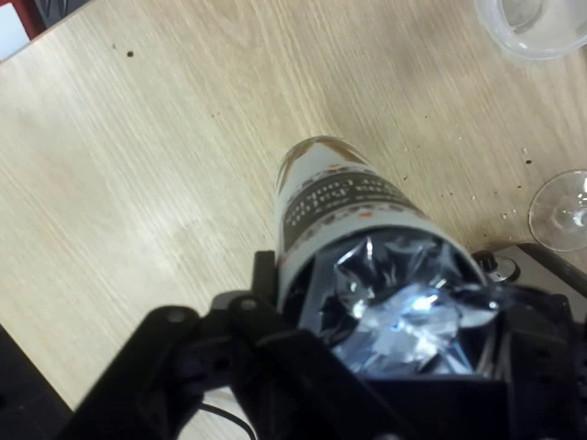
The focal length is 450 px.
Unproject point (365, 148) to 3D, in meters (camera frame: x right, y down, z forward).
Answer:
(0.066, -0.067, 0.419)

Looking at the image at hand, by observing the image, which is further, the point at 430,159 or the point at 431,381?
the point at 430,159

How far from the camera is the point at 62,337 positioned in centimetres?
47.4

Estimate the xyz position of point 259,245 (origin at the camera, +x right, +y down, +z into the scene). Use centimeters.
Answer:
(-3.4, 2.5, 44.6)

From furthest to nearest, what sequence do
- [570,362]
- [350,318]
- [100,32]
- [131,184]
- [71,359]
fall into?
[71,359] > [131,184] > [100,32] > [350,318] > [570,362]

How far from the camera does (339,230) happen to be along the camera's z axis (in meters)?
0.14

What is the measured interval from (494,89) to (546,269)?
162 millimetres

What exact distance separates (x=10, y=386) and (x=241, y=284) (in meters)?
1.33

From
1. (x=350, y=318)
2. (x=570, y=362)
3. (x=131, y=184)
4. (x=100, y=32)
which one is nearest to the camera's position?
(x=570, y=362)

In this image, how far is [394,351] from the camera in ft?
0.43

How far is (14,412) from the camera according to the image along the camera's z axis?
1417mm

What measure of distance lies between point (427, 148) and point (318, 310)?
323 mm

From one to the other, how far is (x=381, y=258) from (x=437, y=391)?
47mm

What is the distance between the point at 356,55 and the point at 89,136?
0.25 meters

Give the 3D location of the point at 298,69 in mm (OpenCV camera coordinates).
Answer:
(4, -132, 397)

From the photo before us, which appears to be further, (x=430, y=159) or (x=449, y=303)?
(x=430, y=159)

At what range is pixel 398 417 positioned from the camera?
0.08 metres

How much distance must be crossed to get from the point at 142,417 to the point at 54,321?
0.45m

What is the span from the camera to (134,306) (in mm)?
464

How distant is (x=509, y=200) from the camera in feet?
1.43

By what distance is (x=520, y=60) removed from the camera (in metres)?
0.40

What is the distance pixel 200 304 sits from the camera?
1.522 feet

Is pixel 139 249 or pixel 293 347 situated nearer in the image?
pixel 293 347
